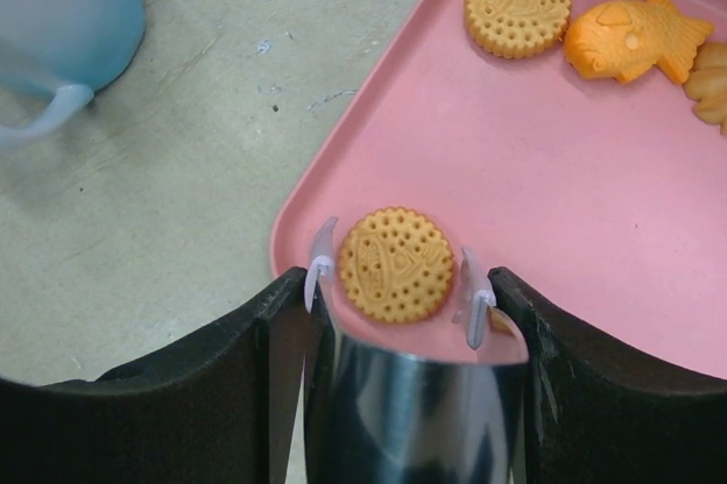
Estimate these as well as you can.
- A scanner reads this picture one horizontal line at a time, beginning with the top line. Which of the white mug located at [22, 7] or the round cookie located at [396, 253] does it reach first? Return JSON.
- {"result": "the white mug"}
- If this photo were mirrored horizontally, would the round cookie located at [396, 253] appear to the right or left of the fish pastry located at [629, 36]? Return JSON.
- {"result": "right"}
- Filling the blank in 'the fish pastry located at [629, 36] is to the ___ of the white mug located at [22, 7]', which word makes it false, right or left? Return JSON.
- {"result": "left"}
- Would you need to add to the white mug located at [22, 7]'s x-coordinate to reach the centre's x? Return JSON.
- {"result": "yes"}
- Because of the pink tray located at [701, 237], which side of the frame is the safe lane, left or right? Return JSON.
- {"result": "left"}
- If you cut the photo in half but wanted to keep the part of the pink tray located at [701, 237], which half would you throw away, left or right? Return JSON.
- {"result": "left"}
